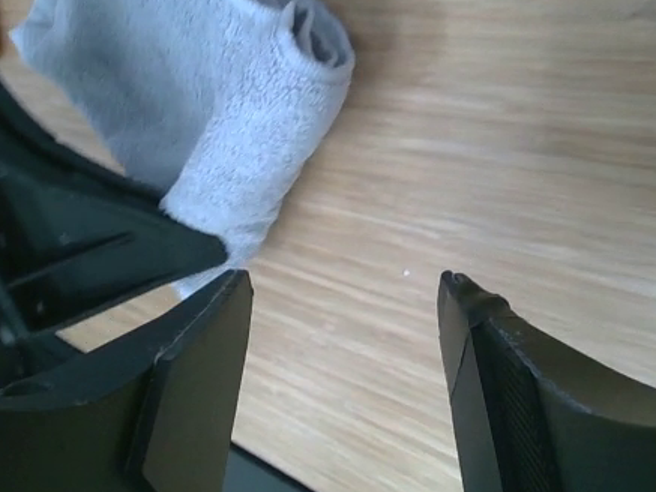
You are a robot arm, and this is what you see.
the depth at pixel x=385, y=129? (Unit: inches)
8.4 inches.
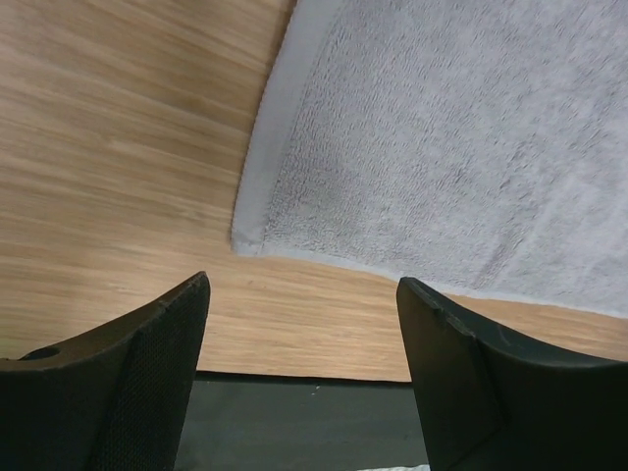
the depth at pixel x=14, y=154? (Unit: inches)
5.2 inches.
